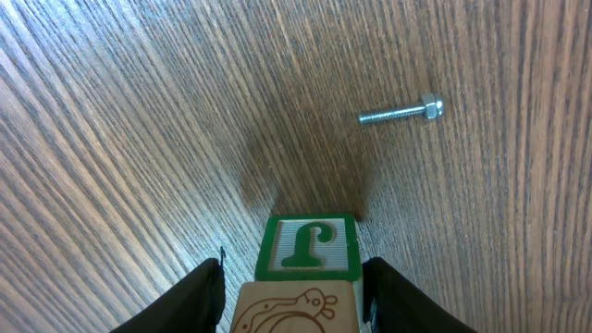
Operator: Camera-to-block at (282, 306) range?
[1] 10.8 cm [2] 7.3 cm
Robot: [2]
Operator: Lateral offset, tool tip to the block at (282, 306)?
Robot: left: 0.2 cm
